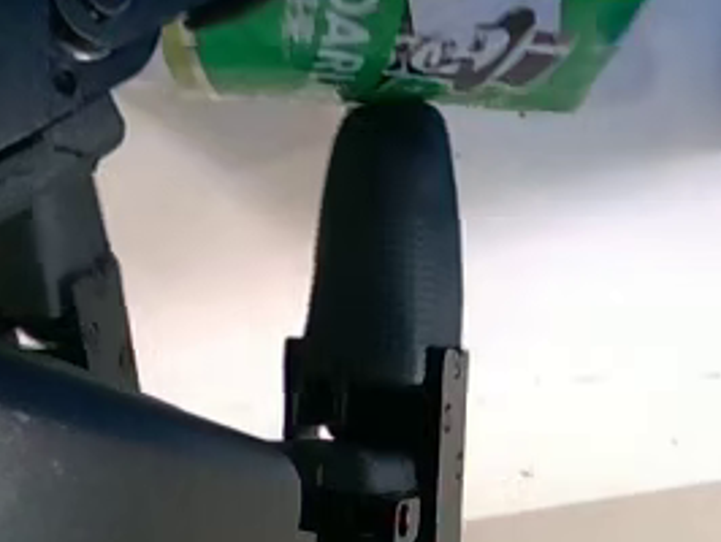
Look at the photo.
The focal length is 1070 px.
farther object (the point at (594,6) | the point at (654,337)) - the point at (654,337)
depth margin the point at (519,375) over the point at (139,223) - 13.4 cm
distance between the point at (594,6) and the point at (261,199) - 11.1 cm
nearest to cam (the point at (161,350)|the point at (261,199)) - the point at (261,199)
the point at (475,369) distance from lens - 37.7 cm
